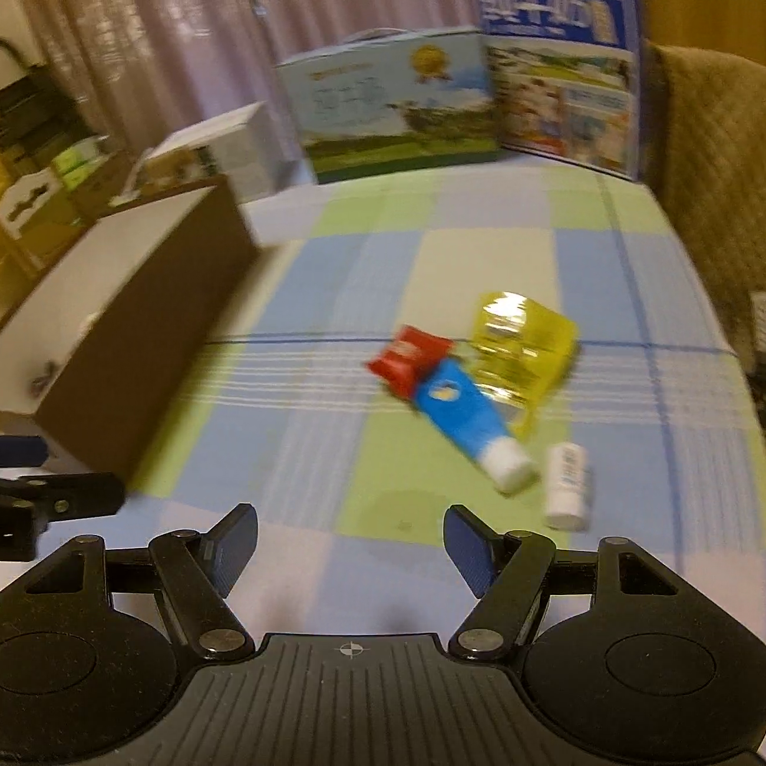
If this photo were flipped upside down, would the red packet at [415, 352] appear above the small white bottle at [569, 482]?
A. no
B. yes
A

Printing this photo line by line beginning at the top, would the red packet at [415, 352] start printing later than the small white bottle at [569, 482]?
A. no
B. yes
A

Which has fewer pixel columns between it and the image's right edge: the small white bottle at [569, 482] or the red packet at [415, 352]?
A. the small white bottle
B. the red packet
A

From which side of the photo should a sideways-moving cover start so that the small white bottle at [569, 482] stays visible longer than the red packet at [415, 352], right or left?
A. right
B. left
B

